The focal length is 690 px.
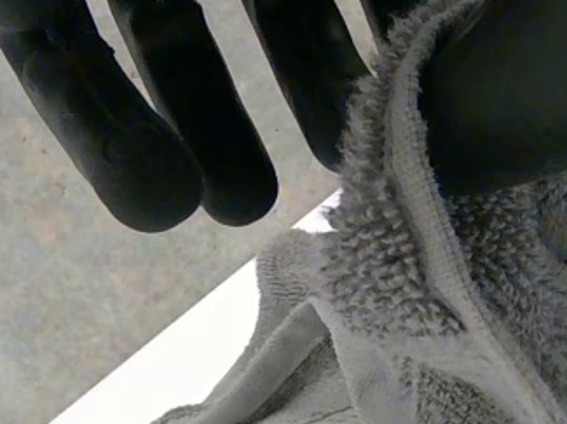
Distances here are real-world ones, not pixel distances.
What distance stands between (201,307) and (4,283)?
182mm

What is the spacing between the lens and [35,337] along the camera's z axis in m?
0.67

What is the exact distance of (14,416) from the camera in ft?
2.19

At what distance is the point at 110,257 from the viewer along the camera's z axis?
0.68 m

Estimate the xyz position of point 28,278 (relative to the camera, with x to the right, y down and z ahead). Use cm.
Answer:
(-23.7, 6.3, 66.3)

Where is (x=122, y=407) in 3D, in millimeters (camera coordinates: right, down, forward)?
(-126, 155, 550)

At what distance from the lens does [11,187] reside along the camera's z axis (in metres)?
0.66

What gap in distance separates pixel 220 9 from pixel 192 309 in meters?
0.30

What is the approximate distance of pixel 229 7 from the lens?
0.69 meters

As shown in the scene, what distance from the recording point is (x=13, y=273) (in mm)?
660

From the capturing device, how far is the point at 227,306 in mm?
607

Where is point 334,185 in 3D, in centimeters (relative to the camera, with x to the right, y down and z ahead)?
(5.4, -2.7, 71.6)

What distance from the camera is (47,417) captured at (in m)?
0.67

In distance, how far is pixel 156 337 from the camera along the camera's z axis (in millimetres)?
679
